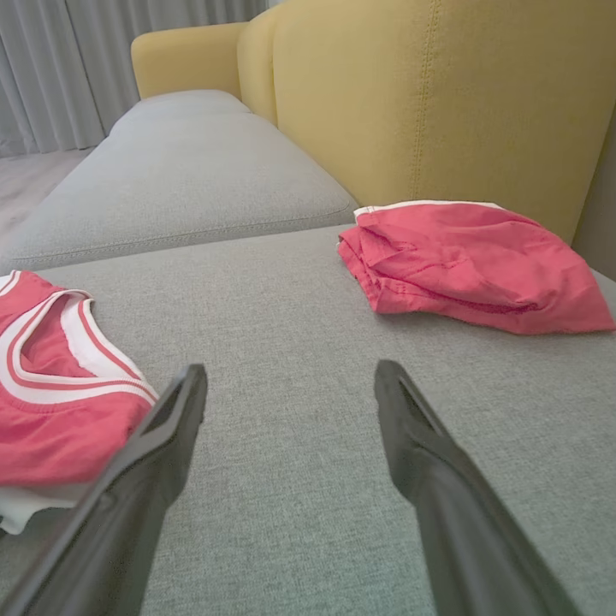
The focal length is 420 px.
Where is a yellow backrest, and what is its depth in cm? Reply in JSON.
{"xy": [441, 97], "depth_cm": 51.0}
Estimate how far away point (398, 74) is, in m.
0.537
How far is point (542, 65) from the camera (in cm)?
49.5
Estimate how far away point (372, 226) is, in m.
0.327
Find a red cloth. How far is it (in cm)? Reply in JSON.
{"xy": [464, 262], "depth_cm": 27.1}
